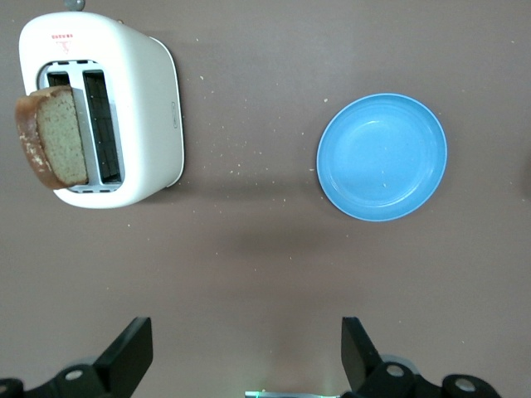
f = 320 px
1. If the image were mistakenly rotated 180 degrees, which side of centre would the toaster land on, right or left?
right
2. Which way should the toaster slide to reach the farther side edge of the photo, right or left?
right
